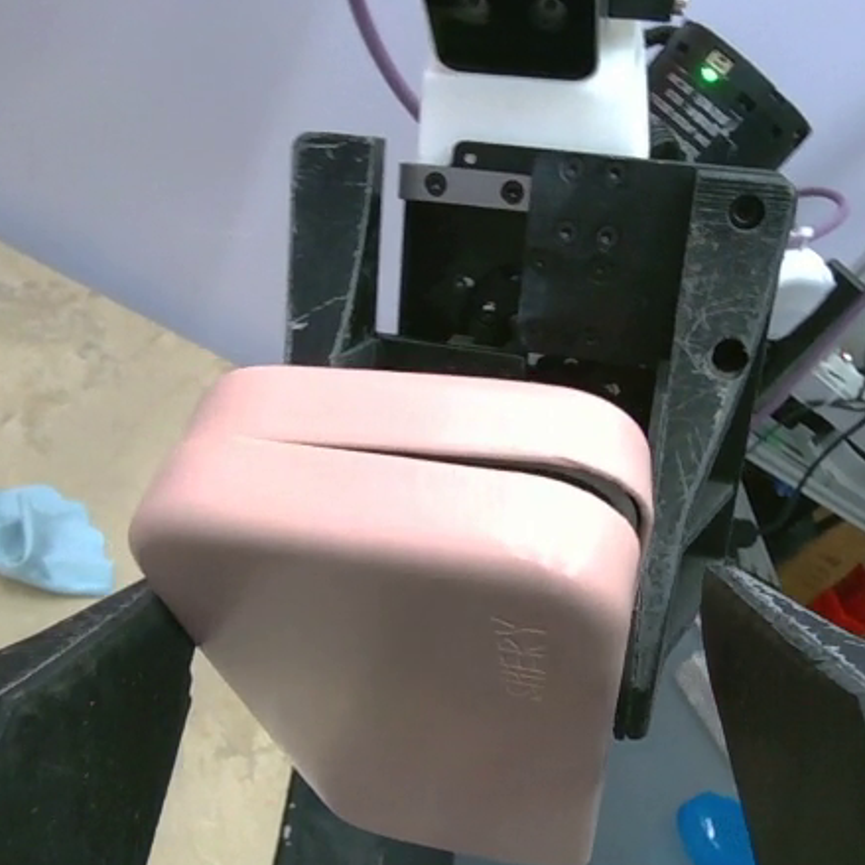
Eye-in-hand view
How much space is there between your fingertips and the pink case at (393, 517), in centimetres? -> It measures 5.0 centimetres.
